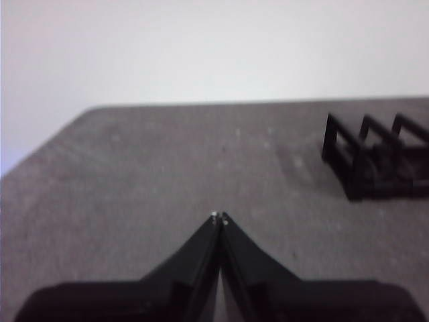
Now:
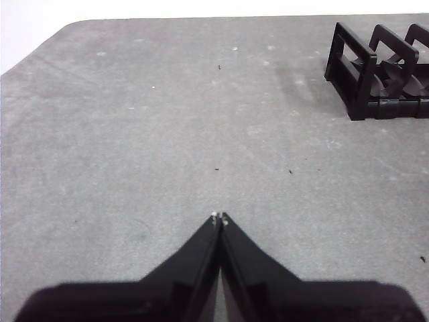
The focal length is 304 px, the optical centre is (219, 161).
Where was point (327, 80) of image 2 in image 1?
[324, 162]
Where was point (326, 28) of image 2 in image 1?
[321, 113]
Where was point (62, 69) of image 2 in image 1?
[80, 152]
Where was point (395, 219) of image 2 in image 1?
hidden
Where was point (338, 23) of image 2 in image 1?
[330, 114]
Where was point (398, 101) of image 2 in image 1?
[392, 184]
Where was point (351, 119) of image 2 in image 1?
[349, 200]
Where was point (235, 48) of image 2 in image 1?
[238, 131]
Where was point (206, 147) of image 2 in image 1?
hidden
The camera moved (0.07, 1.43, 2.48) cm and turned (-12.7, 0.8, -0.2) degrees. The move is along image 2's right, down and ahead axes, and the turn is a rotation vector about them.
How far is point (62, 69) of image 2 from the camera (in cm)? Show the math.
In image 1: (80, 152)
Lens distortion: small
With the camera's turn undone = (80, 152) rotated by (12.7, -0.8, 0.2) degrees = (70, 82)
Shift in y = 82 − 69 = 13 px
Pixels from centre = 82 − 161 = -79 px
Depth = (focal length × move down − pixels from centre × move ahead) / shift = (304 × 1.43 − (-79) × 2.48) / 13 = (434.72 − (-195.92)) / 13 = 630.64 / 13 = 48.5 cm
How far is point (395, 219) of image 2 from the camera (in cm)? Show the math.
In image 1: hidden, so can't triangulate
Depth by eye ≈ 25.9 cm
